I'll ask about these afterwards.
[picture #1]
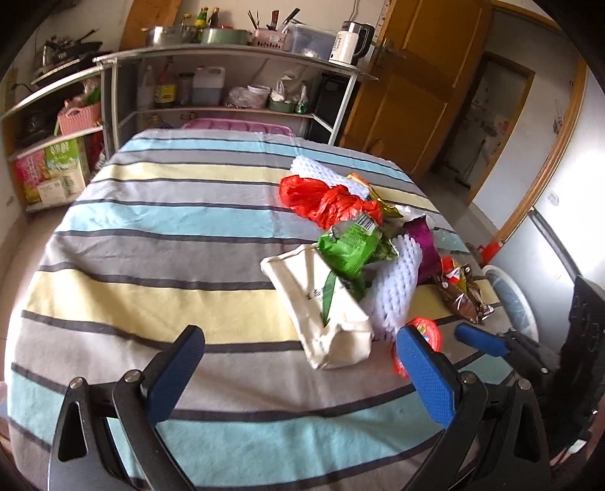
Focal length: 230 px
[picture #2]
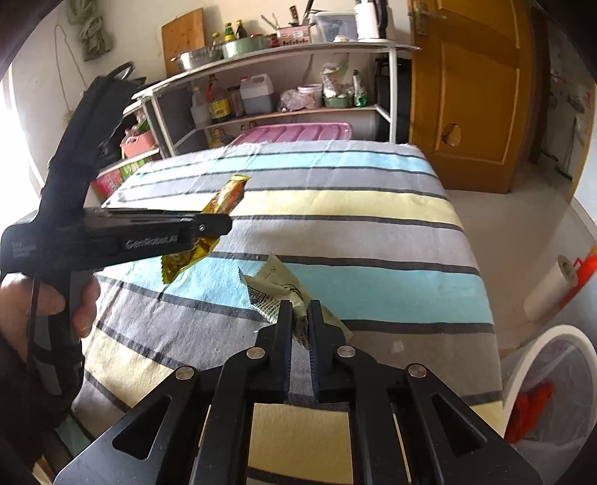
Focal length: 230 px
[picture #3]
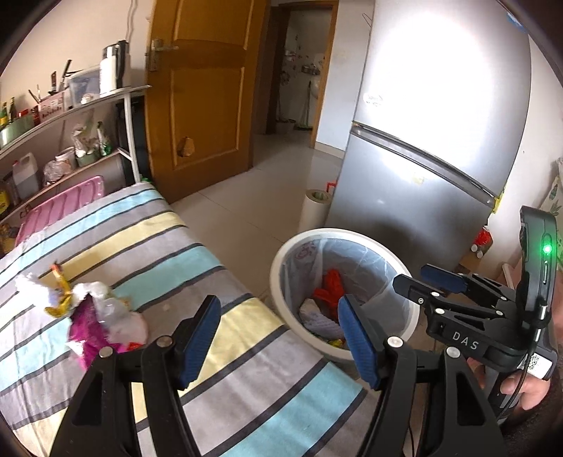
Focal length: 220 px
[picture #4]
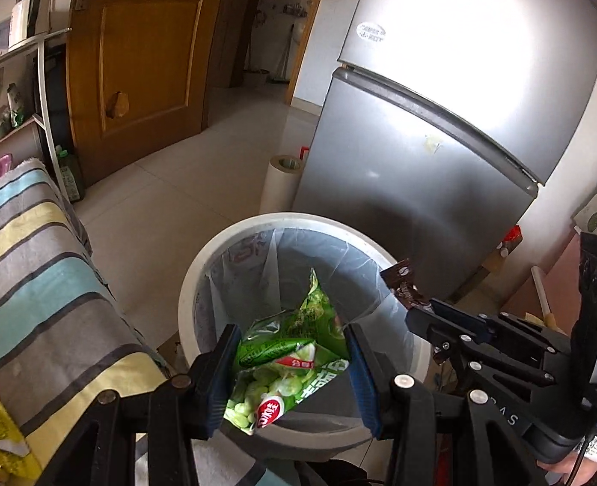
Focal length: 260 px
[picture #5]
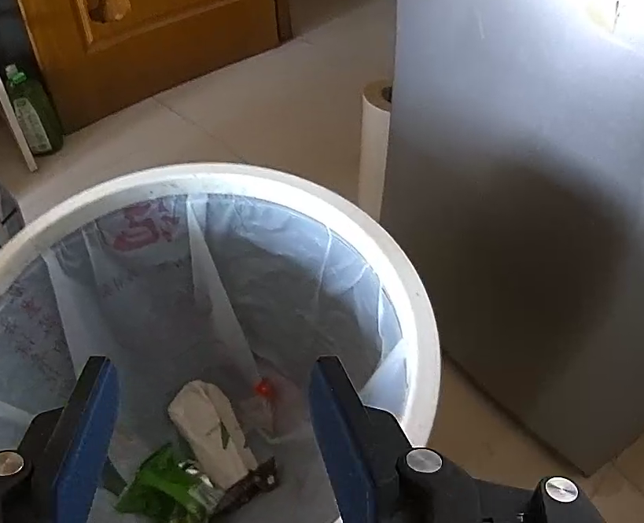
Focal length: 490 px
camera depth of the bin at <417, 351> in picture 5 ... 199 mm.
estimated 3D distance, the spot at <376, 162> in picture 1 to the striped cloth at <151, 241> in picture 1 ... 457 mm.
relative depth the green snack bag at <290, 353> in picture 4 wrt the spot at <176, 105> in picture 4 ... -1023 mm.
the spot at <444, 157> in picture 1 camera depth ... 2403 mm.
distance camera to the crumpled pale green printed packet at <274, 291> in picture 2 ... 135 mm.
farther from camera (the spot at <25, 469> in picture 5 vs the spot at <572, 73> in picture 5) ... The spot at <572, 73> in picture 5.
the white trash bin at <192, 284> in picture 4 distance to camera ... 208 mm.
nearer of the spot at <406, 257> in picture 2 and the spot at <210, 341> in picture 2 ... The spot at <210, 341> in picture 2.
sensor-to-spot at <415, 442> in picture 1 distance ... 115 mm.
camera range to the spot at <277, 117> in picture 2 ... 1044 mm.
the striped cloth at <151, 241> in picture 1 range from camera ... 179 mm.
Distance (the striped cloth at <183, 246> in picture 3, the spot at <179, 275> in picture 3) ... 47 mm.
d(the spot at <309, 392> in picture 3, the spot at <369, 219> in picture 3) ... 581 mm.
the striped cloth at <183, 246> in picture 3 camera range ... 260 mm.
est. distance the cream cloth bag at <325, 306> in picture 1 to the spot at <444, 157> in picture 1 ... 3241 mm.
